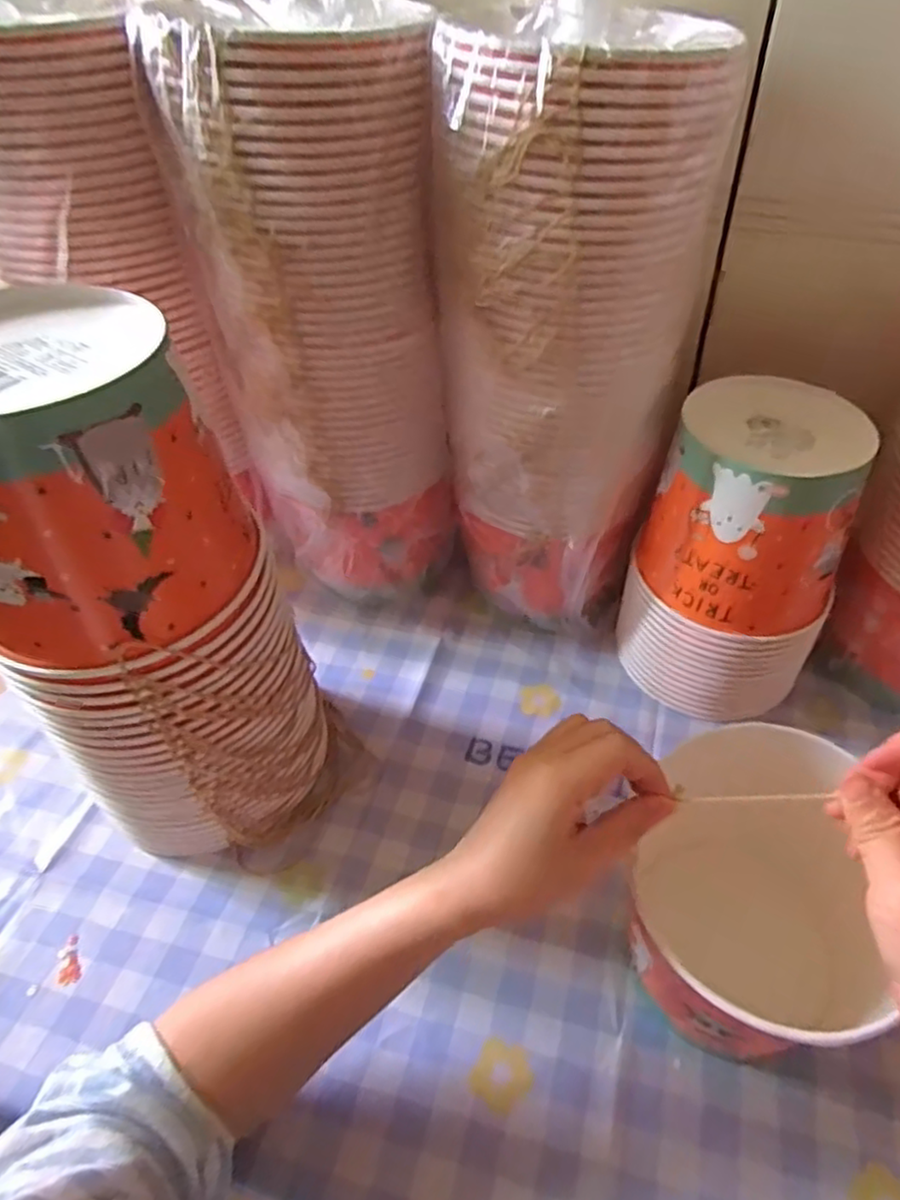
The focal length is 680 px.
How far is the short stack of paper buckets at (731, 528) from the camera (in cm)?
53.8
